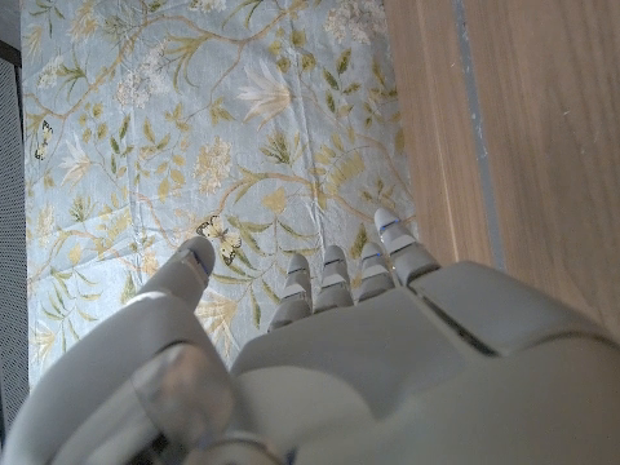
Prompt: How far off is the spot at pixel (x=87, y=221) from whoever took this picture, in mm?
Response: Its depth is about 544 mm.

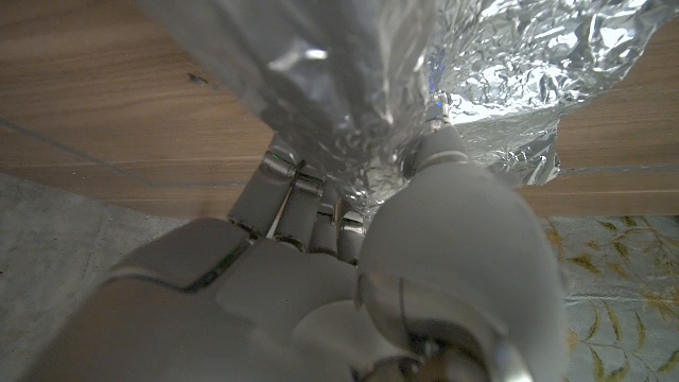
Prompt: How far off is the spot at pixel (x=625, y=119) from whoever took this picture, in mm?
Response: Its depth is about 231 mm.

